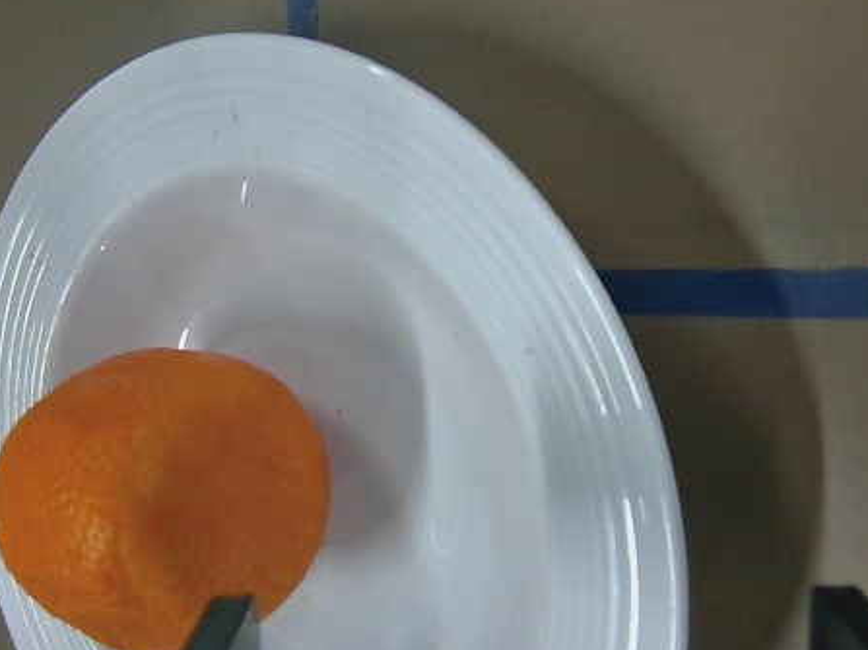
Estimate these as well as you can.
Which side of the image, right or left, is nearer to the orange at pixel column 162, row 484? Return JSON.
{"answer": "left"}
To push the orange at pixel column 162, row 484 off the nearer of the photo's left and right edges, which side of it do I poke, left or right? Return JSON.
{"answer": "right"}
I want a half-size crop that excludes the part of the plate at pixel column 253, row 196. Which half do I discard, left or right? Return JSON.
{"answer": "left"}
